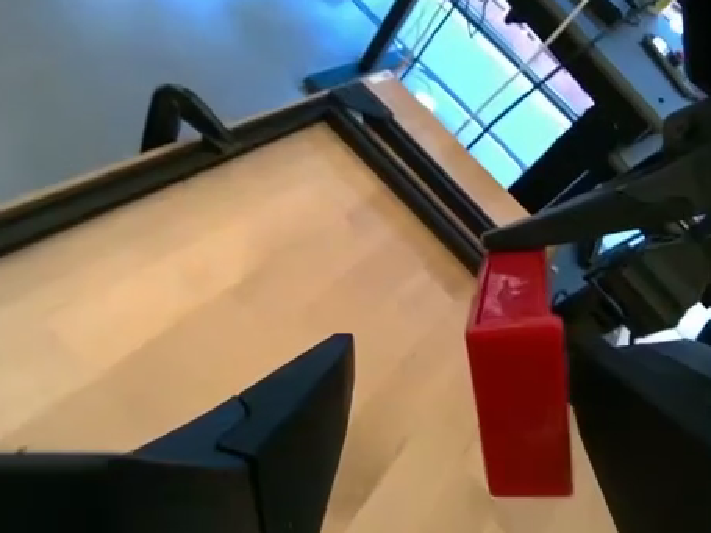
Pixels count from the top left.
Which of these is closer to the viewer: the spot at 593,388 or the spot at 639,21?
spot at 593,388

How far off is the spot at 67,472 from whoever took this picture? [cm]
4

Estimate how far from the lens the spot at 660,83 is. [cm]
81

